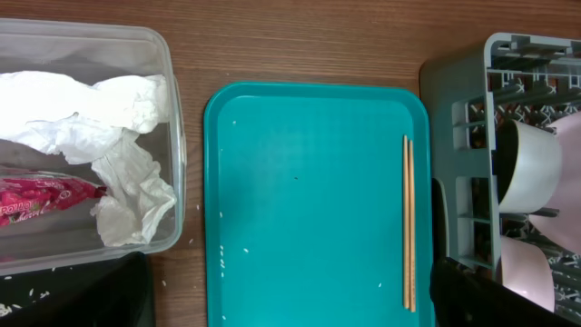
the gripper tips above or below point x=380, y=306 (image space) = above
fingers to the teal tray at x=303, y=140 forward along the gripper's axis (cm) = 28.7
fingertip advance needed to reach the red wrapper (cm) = 13.6
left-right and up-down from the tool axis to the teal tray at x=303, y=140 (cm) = 1.6 to the right, then 6.8 down
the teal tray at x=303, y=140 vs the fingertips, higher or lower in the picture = higher
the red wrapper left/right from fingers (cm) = 21.0 to the left
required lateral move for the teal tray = right
